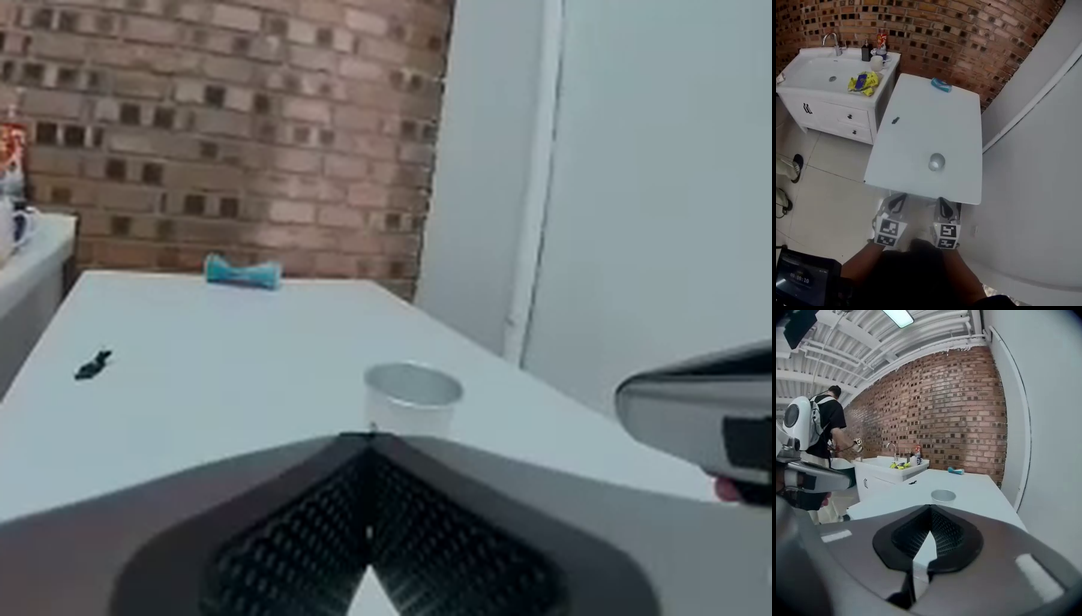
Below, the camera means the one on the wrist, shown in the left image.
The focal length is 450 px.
The distance of the cup at x=410, y=389 from pixel x=593, y=538 is about 284mm.
Pixel x=743, y=112 lies at a distance from pixel x=389, y=209 of about 788mm.
The distance from the camera to pixel x=743, y=112 is 474mm.
The cup at x=410, y=389 is at a depth of 355mm.
The distance from the camera to pixel x=389, y=209 is 1108mm.
As far as I can tell, pixel x=407, y=265 is 1178mm from the camera.
The picture puts pixel x=599, y=67 at a depth of 659mm.
The distance between the lens and pixel x=593, y=538 is 73mm.
